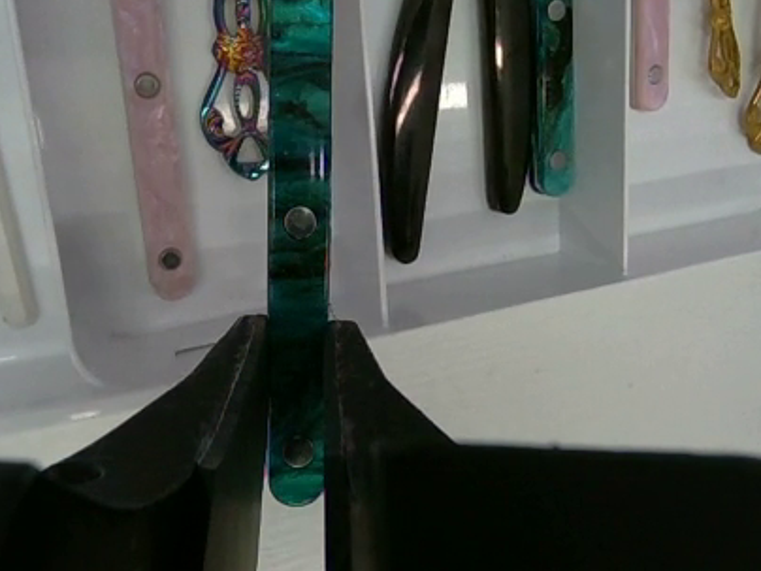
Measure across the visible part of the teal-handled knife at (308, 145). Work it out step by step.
Actual size: about 1.1 cm
Opposite edges: (270, 145), (330, 146)
Size in the image = sqrt((330 - 270)^2 + (146 - 145)^2) = 60 px
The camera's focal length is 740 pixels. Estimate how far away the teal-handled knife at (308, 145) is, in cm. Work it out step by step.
Distance from the camera = focal length * actual size / size in the image = 740 * 1.1 / 60 = 13.6 cm
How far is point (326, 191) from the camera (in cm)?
13.7
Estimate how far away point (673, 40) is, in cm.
24.4
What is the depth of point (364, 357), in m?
0.120
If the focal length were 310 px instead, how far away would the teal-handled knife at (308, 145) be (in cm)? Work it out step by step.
Distance from the camera = focal length * actual size / size in the image = 310 * 1.1 / 60 = 5.7 cm
